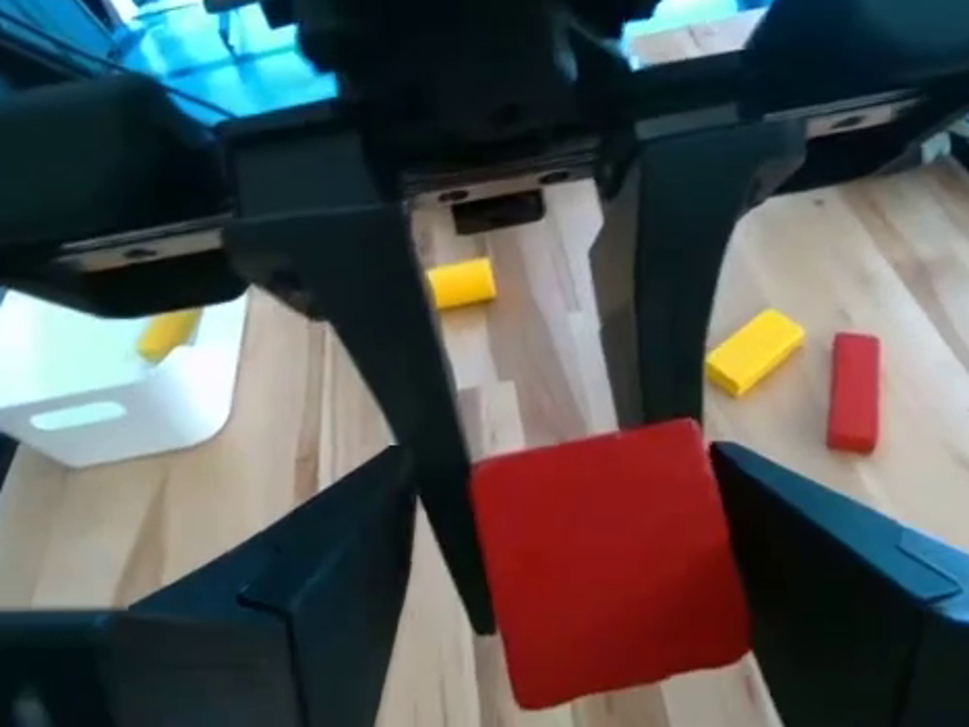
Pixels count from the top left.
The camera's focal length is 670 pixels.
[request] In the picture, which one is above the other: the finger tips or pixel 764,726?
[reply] The finger tips appear above pixel 764,726 in the picture.
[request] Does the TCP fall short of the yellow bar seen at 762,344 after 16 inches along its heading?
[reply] nope
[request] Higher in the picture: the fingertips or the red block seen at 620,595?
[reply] In the picture, the fingertips appear higher than the red block seen at 620,595.
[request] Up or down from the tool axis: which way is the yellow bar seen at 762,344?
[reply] The gripper should go down.
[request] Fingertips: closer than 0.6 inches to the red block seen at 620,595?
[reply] nope
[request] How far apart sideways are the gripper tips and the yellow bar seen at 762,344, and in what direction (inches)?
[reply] Maybe 5.9 inches to the right.
